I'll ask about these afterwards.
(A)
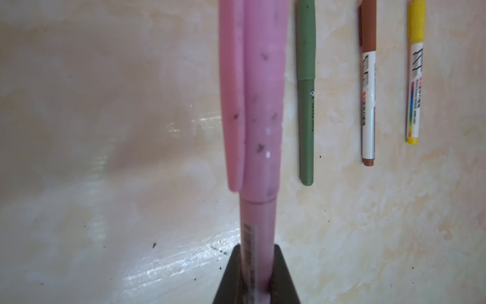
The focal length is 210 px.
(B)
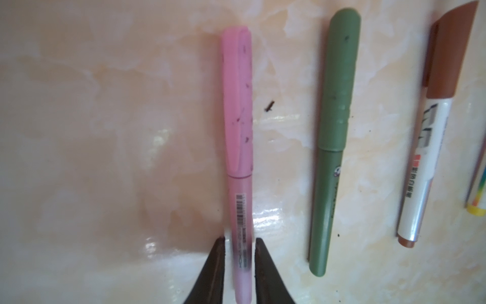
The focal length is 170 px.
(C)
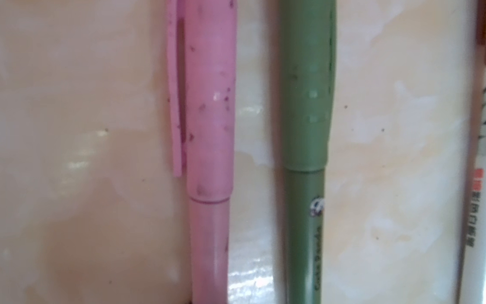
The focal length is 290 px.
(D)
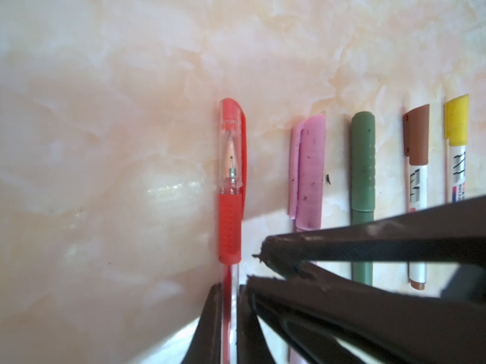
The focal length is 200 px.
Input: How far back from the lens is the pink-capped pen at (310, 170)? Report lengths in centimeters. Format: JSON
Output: {"estimate_cm": 11.1}
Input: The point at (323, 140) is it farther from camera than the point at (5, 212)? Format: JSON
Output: {"estimate": true}
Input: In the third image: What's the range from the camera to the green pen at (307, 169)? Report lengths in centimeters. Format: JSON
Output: {"estimate_cm": 8.6}
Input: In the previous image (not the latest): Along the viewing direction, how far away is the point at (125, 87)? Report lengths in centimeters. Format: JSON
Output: {"estimate_cm": 7.6}
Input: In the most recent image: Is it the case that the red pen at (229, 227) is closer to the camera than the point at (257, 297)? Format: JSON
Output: {"estimate": false}
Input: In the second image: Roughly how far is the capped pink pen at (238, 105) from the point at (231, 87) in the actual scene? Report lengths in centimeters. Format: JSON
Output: {"estimate_cm": 0.7}
